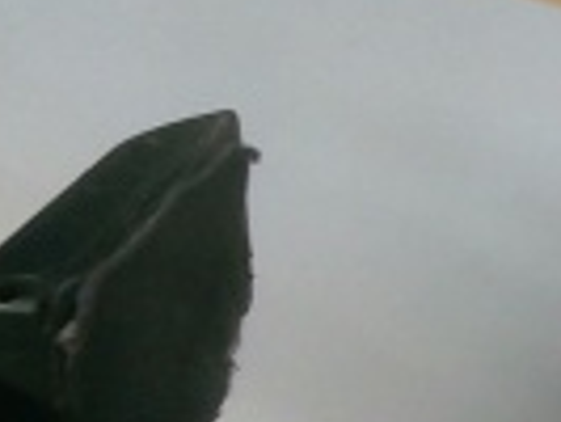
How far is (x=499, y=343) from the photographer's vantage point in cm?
24.0

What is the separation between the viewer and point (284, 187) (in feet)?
0.96

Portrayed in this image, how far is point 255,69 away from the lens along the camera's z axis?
0.33m

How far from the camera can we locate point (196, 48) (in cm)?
34.1

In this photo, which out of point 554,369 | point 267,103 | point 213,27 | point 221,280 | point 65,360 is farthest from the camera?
point 213,27

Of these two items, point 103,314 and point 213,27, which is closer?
point 103,314

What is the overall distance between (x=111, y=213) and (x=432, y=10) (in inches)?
10.12

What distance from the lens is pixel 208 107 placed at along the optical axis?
0.32 m

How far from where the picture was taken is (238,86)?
32.4cm

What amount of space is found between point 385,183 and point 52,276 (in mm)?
217

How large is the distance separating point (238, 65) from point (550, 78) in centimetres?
11.0

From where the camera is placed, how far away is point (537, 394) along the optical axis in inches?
9.00

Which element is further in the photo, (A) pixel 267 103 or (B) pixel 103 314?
(A) pixel 267 103

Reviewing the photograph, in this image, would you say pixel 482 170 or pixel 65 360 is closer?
pixel 65 360

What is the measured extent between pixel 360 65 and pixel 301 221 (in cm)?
6.2

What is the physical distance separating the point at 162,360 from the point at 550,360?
17.3 cm

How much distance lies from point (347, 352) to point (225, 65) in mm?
123

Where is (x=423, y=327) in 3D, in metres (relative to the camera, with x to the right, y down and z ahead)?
(0.039, 0.031, 0.250)

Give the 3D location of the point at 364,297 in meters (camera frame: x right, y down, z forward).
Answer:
(0.024, 0.024, 0.261)

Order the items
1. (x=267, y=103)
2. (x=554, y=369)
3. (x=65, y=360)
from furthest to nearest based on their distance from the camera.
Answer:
(x=267, y=103)
(x=554, y=369)
(x=65, y=360)

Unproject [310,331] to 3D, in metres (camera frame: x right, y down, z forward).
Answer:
(0.009, 0.033, 0.261)

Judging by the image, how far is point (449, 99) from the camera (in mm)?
291

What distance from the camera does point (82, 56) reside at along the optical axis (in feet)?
1.17
